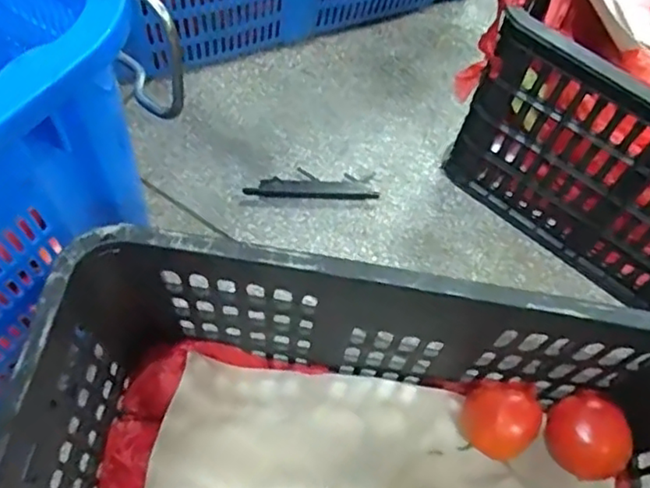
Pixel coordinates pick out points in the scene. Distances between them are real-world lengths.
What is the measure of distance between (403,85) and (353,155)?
14.3cm

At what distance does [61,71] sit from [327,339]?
29.2cm

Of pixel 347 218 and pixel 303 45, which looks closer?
pixel 347 218

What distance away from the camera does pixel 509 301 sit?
0.425 m

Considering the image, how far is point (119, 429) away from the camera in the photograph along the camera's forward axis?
55.9 cm

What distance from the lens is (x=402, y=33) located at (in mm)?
915

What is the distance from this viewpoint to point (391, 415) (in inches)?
22.59

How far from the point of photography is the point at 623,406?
533 millimetres

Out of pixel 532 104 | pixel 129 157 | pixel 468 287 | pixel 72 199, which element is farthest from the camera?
pixel 532 104

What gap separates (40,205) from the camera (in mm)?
444

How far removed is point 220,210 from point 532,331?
416mm

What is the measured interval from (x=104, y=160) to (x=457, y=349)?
32.2cm

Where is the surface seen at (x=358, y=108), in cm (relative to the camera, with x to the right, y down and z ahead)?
(4.5, -18.1, 83.9)

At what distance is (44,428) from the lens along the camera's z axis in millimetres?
414

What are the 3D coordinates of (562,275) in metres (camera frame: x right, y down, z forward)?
(0.278, 0.037, 0.732)

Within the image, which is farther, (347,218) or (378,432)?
(347,218)

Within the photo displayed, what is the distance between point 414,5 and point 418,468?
0.657m

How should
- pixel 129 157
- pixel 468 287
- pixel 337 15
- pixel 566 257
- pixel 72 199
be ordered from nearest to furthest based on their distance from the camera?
pixel 468 287 → pixel 72 199 → pixel 129 157 → pixel 566 257 → pixel 337 15

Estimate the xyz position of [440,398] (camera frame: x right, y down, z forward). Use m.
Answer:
(0.108, 0.144, 0.581)

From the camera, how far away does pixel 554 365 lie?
0.520m

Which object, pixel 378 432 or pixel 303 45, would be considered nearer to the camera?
pixel 378 432

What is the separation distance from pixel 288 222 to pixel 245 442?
0.278m

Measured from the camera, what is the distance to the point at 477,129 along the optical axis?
0.714 metres
